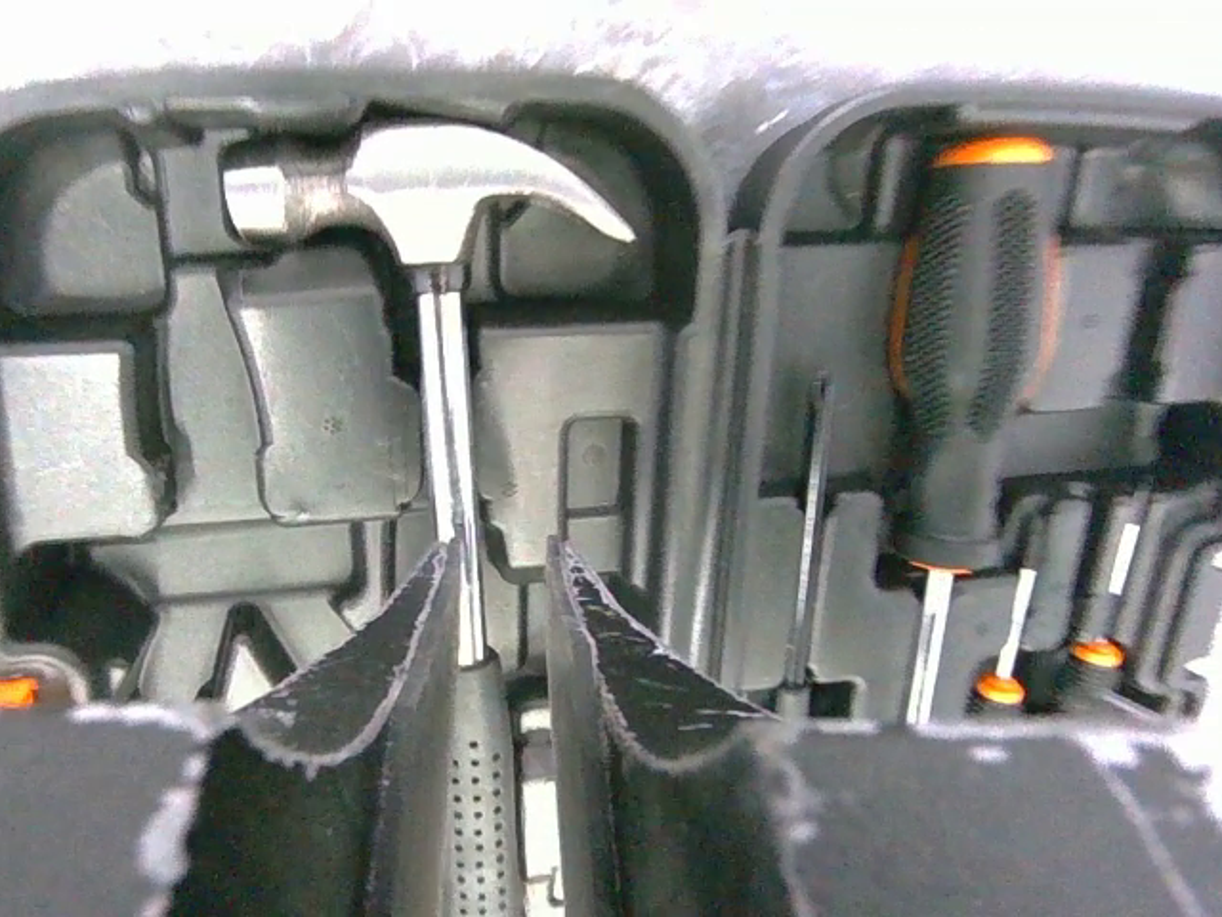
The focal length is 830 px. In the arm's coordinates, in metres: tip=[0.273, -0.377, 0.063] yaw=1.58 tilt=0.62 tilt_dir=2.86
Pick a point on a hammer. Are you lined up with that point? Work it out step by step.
Hammer: at (401, 182)
Spot straight below the gripper: (478, 514)
Gap right in the picture ≈ -0.014 m
Gap up in the picture ≈ 0.066 m
Picture right, in the arm's axes = (cos(yaw), sin(yaw)) = (cos(1.58), sin(1.58)) = (-0.009, 1.000)
Picture up, in the arm's axes = (-sin(yaw), cos(yaw)) = (-1.000, -0.009)
Move = gap right * picture right + gap up * picture up = -0.014 * (-0.009, 1.000) + 0.066 * (-1.000, -0.009) = (-0.066, -0.015) m
Goal = tip + move = (0.273, -0.377) + (-0.066, -0.015) = (0.207, -0.392) m
Length of the move = sqrt((-0.066)^2 + (-0.015)^2) = 0.068 m
Lined up (within 0.02 m)? 0.068 >= 0.02, so no
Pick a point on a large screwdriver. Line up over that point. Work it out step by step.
Large screwdriver: at (974, 287)
Spot straight below the gripper: (478, 514)
Gap right in the picture ≈ 0.105 m
Gap up in the picture ≈ 0.046 m
Picture right, in the arm's axes = (cos(yaw), sin(yaw)) = (cos(1.58), sin(1.58)) = (-0.009, 1.000)
Picture up, in the arm's axes = (-sin(yaw), cos(yaw)) = (-1.000, -0.009)
Move = gap right * picture right + gap up * picture up = 0.105 * (-0.009, 1.000) + 0.046 * (-1.000, -0.009) = (-0.047, 0.105) m
Goal = tip + move = (0.273, -0.377) + (-0.047, 0.105) = (0.226, -0.272) m
Length of the move = sqrt((-0.047)^2 + 0.105^2) = 0.115 m
Lined up before the move (within 0.02 m)? 0.115 >= 0.02, so no
